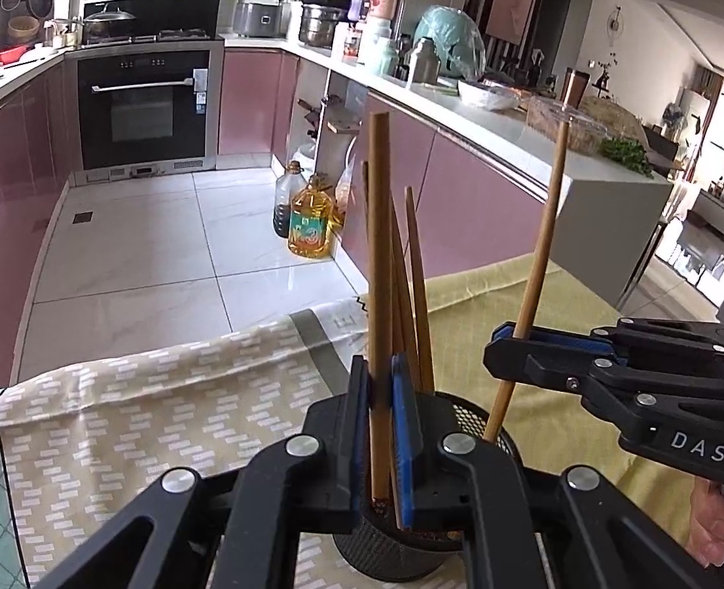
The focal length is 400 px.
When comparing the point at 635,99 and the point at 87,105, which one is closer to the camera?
the point at 87,105

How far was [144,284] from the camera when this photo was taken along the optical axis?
4.600ft

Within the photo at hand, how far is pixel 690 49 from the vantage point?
380.5 cm

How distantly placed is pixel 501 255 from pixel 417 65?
2.484 feet

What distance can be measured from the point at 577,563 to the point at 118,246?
1868 millimetres

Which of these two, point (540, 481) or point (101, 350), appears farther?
point (101, 350)

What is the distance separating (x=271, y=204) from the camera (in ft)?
6.641

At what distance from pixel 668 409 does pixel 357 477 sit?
0.097 meters

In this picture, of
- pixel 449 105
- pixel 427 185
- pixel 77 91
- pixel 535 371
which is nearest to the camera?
pixel 535 371

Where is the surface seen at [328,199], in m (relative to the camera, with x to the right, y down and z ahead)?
(-0.137, -0.387, 1.620)

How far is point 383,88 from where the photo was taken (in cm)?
110.1

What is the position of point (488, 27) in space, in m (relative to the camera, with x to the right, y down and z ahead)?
(1.099, -2.311, 2.834)

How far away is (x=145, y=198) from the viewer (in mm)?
1873

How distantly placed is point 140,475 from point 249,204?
6.285 ft

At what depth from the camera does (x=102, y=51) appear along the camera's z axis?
146.2 centimetres

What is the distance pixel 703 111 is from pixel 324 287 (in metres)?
6.779

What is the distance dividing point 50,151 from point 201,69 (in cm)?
91.3

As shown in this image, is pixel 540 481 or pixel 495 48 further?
pixel 495 48

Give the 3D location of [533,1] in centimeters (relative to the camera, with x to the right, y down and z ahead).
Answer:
(160.4, -271.9, 278.6)

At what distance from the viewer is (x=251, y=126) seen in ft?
7.070

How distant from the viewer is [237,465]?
25.0 centimetres

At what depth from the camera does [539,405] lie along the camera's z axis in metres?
0.331

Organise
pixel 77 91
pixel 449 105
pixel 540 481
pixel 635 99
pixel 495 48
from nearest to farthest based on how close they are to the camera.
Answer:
1. pixel 540 481
2. pixel 449 105
3. pixel 77 91
4. pixel 495 48
5. pixel 635 99
